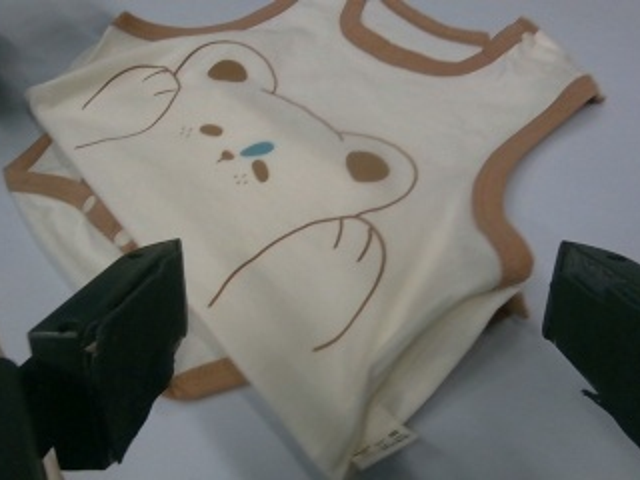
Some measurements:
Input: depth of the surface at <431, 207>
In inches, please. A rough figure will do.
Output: About 7 in
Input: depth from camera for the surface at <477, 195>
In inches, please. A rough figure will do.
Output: About 7 in
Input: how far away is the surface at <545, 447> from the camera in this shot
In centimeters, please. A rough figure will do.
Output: About 13 cm
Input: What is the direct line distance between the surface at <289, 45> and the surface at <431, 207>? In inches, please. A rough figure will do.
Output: About 6 in
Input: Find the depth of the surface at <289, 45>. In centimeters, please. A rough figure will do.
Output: About 27 cm
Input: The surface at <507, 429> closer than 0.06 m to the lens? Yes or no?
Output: No
